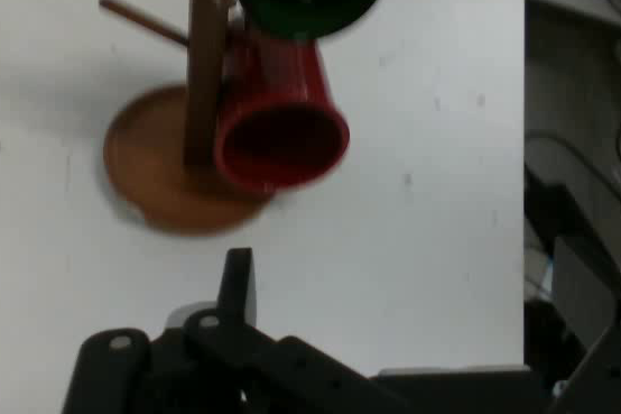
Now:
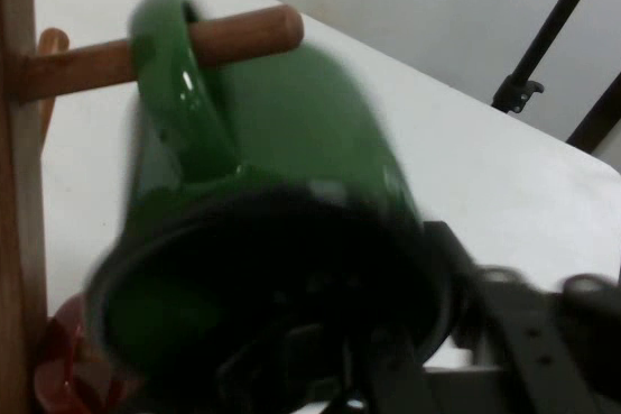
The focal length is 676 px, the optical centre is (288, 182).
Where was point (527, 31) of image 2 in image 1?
out of view
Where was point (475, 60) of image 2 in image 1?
out of view
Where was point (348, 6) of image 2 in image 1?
out of view
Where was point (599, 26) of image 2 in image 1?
out of view
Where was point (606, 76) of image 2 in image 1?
out of view
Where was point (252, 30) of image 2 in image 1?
out of view
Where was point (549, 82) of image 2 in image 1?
out of view
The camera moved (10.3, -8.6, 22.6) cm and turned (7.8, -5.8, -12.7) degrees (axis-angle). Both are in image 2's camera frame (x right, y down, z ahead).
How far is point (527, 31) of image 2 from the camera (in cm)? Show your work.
In image 1: out of view, so can't triangulate
Depth by eye: about 105.9 cm
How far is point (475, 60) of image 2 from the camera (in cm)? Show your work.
In image 1: out of view, so can't triangulate
Depth by eye: about 112.6 cm
